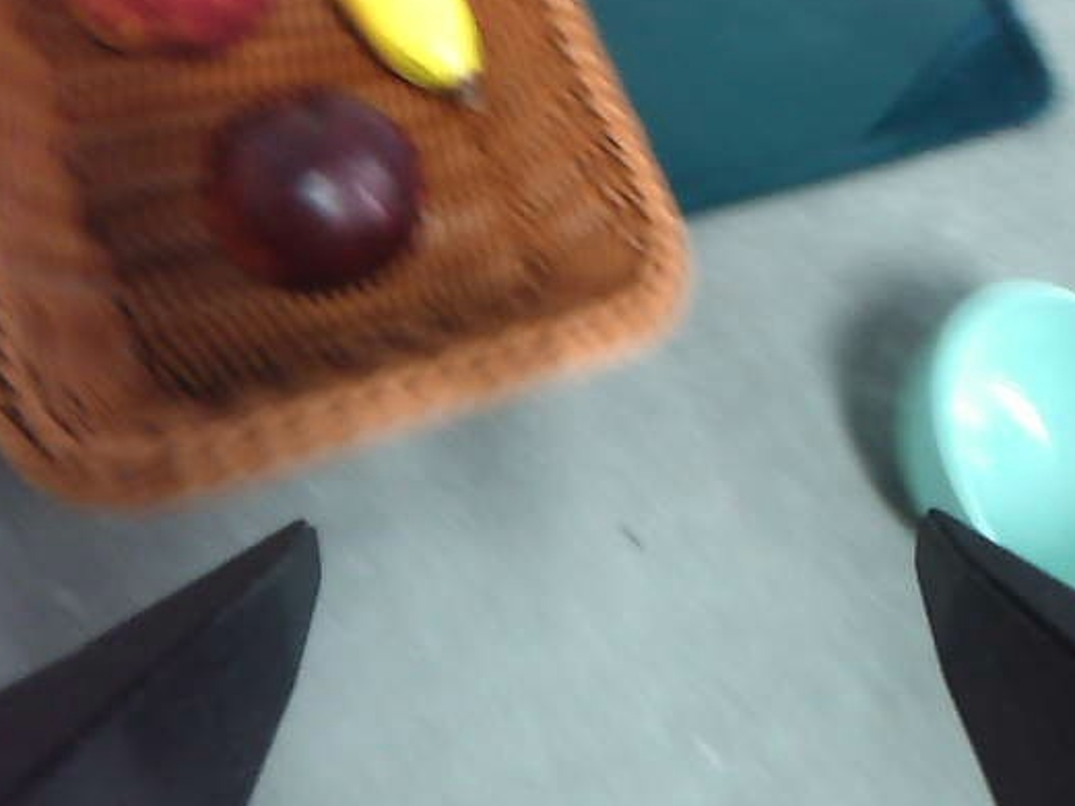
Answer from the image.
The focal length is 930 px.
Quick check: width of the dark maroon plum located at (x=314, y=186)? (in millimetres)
60 millimetres.
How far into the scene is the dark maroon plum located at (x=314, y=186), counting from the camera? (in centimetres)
25.7 centimetres.
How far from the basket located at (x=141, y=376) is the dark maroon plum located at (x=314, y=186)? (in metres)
0.081 metres.
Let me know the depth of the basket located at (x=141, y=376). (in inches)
10.9 inches.
